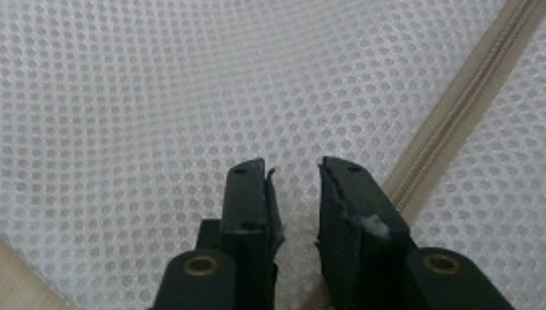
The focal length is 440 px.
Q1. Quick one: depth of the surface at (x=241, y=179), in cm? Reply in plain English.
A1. The camera is separated from the surface at (x=241, y=179) by 9.2 cm.

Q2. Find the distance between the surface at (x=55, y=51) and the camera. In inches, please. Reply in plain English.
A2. Along the camera's viewing axis, the surface at (x=55, y=51) is 5.9 in out.

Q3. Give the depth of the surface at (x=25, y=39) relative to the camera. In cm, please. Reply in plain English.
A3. From where the picture was taken, the surface at (x=25, y=39) is about 14.8 cm away.

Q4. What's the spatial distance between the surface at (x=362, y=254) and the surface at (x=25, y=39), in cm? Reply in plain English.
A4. In the real scene, the surface at (x=362, y=254) and the surface at (x=25, y=39) are separated by 13.7 cm, point to point.

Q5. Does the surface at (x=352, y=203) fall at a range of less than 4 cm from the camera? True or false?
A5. false

